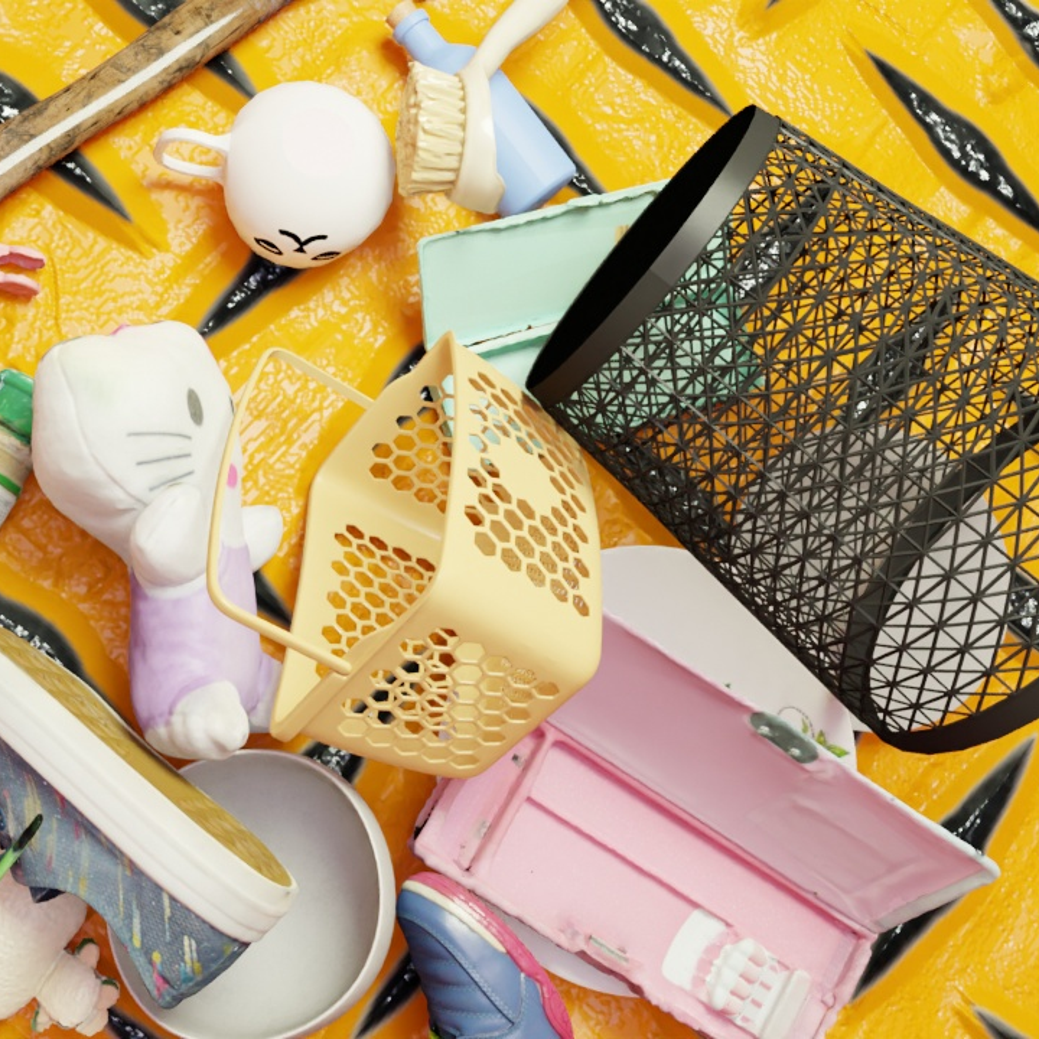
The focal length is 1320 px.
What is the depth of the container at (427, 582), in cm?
59.9
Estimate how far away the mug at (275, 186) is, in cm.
67.7
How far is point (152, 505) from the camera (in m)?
0.58
